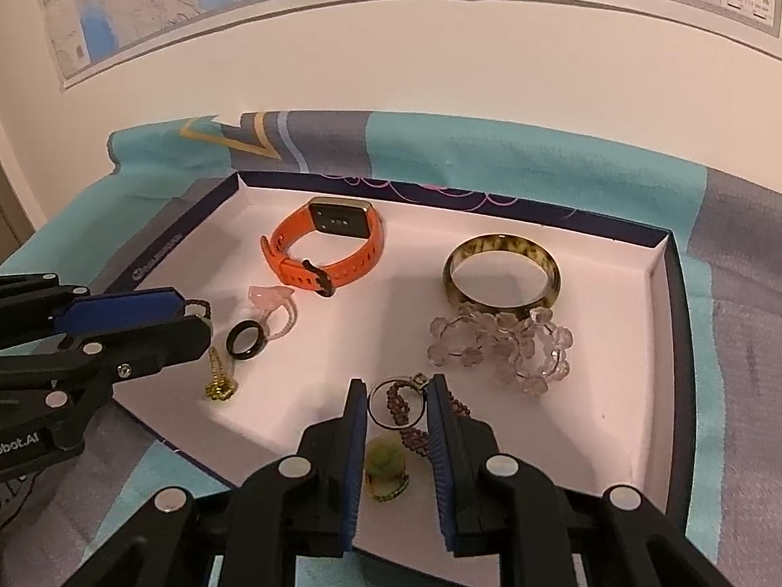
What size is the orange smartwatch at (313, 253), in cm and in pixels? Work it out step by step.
Real size ≈ 6.7 cm
Opposite edges: (279, 278), (375, 210)
Apparent size = √((375 − 279)² + (278 − 210)²) = 118 px
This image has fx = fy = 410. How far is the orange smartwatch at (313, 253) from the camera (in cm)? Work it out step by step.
Distance = focal length × real size ÷ apparent size = 410 × 6.7 ÷ 118 = 23.3 cm
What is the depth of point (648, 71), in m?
0.195
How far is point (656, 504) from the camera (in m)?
0.109
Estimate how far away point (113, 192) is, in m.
0.385
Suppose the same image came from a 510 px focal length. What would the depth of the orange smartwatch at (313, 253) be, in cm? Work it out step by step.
Distance = focal length × real size ÷ apparent size = 510 × 6.7 ÷ 118 = 29.0 cm
